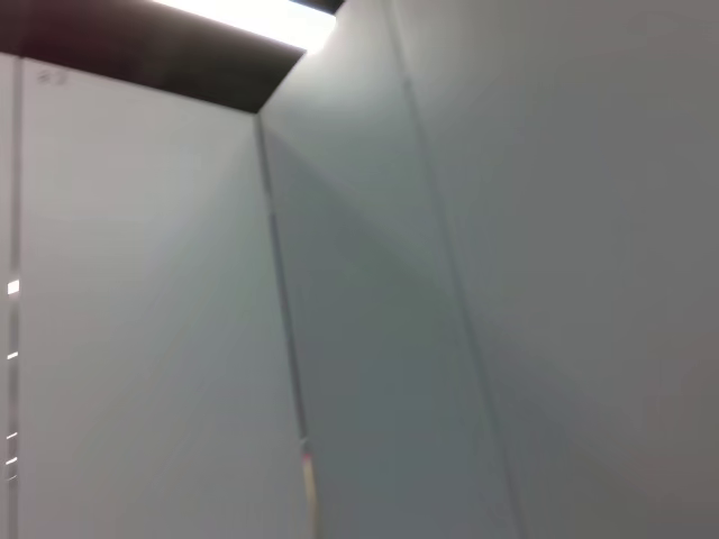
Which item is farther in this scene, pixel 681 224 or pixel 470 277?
pixel 470 277

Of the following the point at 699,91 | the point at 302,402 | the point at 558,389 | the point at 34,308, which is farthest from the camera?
the point at 302,402

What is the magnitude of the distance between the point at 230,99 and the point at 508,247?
7.835 ft

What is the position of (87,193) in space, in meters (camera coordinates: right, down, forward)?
(-0.415, -0.115, 1.016)

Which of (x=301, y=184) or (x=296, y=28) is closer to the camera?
(x=301, y=184)

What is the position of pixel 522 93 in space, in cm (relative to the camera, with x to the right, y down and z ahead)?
(16.6, -18.9, 72.7)

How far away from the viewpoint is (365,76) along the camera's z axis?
39.12 inches

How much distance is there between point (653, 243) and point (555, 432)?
0.667ft

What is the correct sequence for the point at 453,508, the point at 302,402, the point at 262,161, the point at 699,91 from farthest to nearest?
the point at 262,161 > the point at 302,402 > the point at 453,508 > the point at 699,91

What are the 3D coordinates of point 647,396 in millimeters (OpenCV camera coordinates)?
(237, 106, 579)

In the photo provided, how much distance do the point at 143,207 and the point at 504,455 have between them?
66.7cm

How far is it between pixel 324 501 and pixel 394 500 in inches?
6.90

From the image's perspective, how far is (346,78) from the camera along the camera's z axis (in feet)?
3.404

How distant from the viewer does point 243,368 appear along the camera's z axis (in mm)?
1033

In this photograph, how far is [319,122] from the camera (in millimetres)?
1098

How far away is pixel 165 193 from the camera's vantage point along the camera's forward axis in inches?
42.90

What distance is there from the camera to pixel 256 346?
41.78 inches

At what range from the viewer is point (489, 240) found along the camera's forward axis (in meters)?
0.751

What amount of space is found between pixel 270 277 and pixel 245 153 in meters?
0.244

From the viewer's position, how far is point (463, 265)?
0.783m

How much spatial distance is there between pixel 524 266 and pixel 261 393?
0.497 meters

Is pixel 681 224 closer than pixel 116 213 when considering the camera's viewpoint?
Yes

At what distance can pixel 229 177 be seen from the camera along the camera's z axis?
117.3 cm
